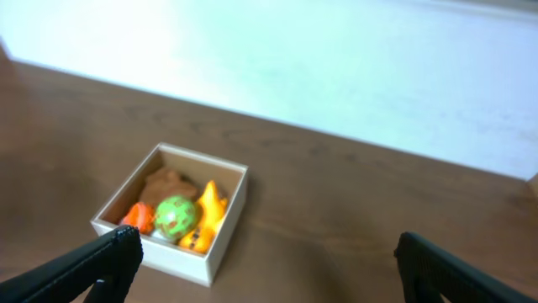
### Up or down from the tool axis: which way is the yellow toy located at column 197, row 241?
Down.

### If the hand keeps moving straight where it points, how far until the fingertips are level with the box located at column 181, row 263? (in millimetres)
228 millimetres.

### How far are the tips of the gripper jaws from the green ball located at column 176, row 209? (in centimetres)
35.3 centimetres.

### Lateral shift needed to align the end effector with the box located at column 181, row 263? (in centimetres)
12.9 centimetres to the left.

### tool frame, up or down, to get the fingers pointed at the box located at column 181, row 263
Down.

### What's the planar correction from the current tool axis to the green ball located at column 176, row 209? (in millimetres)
138 millimetres to the left; 184 millimetres down.

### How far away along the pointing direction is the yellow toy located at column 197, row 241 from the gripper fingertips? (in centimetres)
25.7 centimetres.

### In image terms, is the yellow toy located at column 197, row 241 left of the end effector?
Yes.

